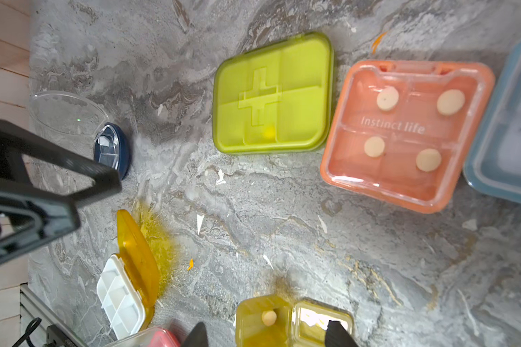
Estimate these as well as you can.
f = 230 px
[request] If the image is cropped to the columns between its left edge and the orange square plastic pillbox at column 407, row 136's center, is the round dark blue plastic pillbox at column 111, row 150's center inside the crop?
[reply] Yes.
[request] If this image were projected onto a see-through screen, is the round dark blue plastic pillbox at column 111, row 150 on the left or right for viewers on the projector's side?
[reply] Left.
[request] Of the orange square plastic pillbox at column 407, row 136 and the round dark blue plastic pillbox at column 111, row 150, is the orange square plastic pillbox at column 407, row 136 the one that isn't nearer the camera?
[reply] No.
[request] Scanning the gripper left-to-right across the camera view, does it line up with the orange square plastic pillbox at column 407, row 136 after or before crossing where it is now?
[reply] After.
